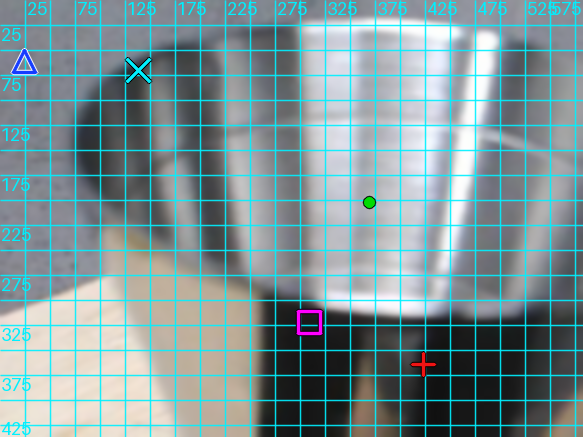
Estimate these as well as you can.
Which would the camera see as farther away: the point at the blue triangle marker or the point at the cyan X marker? the point at the blue triangle marker
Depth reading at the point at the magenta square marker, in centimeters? 6.1 centimeters
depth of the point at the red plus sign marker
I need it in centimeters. 6.1 centimeters
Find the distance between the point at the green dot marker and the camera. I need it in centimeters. 10.5 centimeters
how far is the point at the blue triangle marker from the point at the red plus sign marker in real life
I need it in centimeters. 50.3 centimeters
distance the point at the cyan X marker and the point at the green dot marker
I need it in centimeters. 2.7 centimeters
